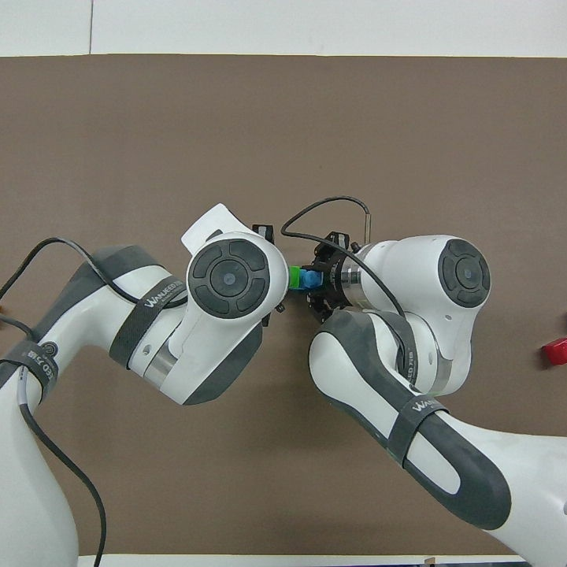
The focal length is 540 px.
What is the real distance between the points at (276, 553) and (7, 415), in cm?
54.2
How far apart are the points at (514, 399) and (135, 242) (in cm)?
64.9
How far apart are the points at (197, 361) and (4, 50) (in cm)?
75.4
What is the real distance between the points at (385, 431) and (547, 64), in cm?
72.0
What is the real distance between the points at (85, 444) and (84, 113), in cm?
53.0
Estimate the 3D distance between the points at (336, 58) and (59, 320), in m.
0.647
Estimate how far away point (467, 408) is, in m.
0.839
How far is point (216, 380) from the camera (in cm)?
49.7
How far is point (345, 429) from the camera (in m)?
0.836
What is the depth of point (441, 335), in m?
0.552
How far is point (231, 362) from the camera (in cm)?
49.8
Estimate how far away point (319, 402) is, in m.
0.839
